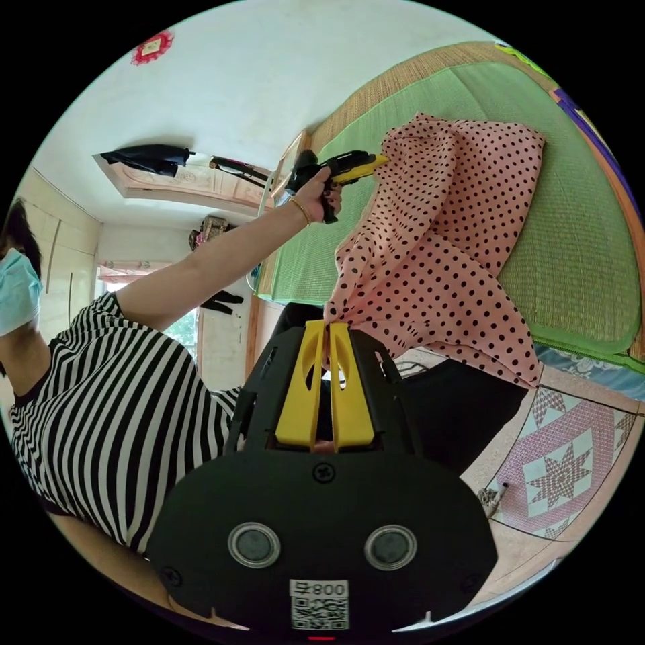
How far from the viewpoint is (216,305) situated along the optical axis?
2.852m

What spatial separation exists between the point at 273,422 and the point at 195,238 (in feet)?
9.767

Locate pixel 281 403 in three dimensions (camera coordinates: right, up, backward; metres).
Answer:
(-0.015, -0.030, -0.070)

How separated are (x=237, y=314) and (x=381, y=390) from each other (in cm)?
336.0

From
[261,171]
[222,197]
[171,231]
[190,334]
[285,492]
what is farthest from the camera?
[190,334]

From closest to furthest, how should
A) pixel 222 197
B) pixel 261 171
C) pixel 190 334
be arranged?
pixel 261 171, pixel 222 197, pixel 190 334

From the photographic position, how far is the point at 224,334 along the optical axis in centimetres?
304.8

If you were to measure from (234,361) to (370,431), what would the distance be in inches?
140.61

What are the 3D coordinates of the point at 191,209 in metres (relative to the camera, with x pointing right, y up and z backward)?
(-1.623, 1.465, -1.753)

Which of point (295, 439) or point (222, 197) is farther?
point (222, 197)

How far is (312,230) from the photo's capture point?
0.594m

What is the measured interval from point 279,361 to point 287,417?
0.028 m

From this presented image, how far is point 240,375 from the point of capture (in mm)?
3298

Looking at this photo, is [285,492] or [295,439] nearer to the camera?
[285,492]

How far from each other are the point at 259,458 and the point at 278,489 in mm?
11

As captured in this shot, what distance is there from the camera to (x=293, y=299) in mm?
638

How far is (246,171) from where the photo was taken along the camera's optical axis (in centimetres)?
104.3

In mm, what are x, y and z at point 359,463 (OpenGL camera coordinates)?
(12, -40, -46)

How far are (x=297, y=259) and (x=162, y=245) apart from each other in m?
3.007

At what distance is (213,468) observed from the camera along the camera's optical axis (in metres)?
0.042

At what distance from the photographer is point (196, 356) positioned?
281.6 cm

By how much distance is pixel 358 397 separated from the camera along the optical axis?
73mm

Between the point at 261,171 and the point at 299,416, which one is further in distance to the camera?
the point at 261,171
